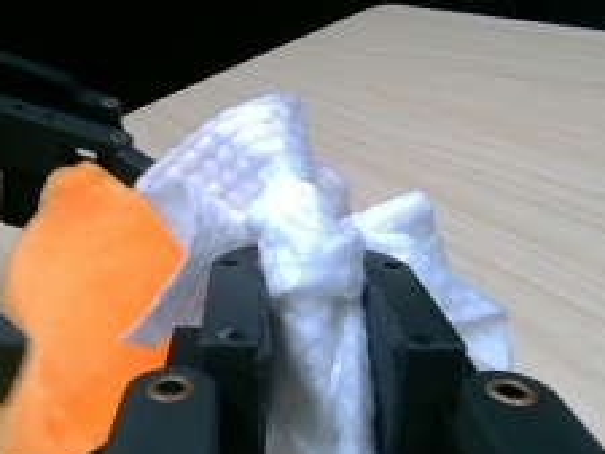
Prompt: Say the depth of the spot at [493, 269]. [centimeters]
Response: Looks like 29.6 centimeters.

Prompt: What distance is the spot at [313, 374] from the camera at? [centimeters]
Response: That's 8.4 centimeters.

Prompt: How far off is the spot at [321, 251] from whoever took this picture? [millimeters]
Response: 92 millimeters, roughly.

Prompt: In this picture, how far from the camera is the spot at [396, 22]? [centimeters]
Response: Depth: 63.2 centimeters.

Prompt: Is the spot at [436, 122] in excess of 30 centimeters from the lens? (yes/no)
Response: Yes.

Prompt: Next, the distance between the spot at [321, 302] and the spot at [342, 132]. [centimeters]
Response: About 36.4 centimeters, straight-line.

